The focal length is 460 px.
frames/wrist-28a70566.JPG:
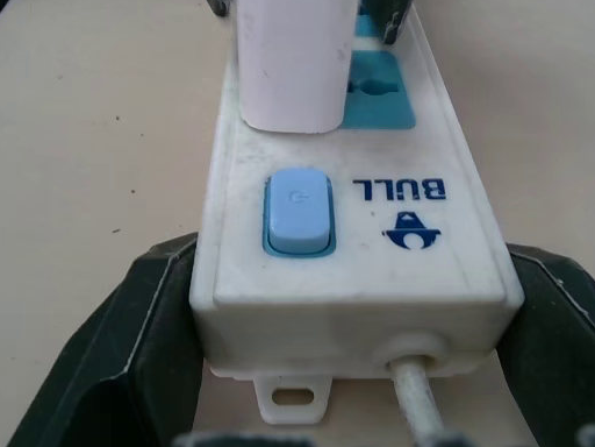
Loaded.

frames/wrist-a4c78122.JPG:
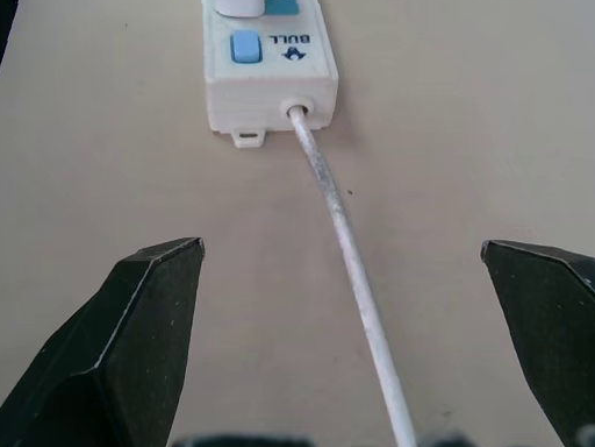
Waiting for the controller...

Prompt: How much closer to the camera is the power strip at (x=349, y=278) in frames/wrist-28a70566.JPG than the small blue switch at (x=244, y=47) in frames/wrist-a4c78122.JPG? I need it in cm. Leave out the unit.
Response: 11

